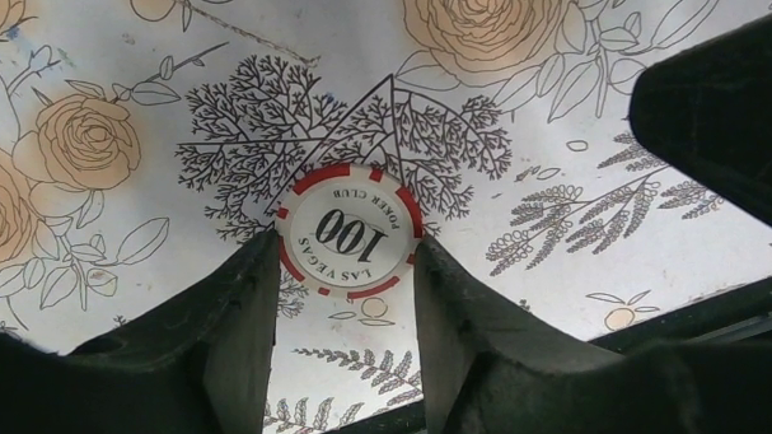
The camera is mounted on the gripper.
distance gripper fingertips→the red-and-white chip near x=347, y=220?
About 0.7 cm straight-line.

